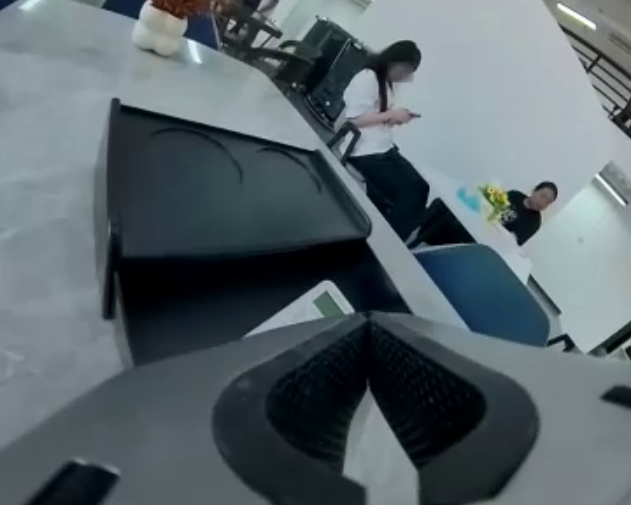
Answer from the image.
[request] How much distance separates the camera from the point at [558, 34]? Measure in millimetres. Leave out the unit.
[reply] 1285
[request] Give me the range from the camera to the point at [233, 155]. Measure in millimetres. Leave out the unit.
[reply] 238
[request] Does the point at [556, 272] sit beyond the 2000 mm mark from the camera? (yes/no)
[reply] Yes
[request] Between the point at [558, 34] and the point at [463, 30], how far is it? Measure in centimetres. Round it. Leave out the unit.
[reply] 100
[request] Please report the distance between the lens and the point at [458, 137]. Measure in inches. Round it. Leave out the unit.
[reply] 86
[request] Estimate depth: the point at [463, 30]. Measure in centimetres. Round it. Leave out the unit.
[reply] 183
